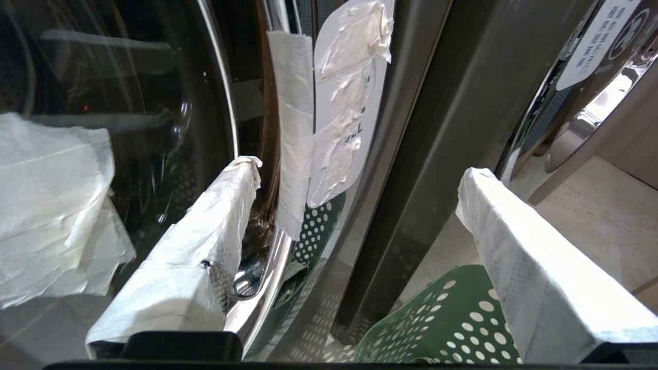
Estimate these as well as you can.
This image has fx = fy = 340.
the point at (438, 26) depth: 20.3 cm
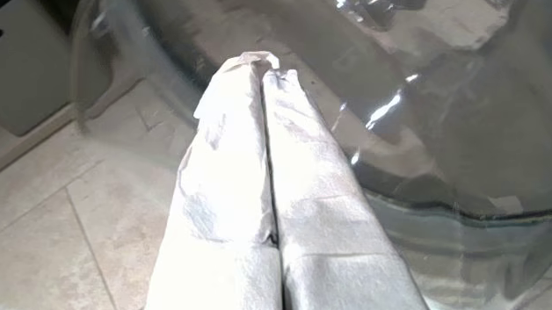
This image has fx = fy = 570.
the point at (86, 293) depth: 101.6 cm
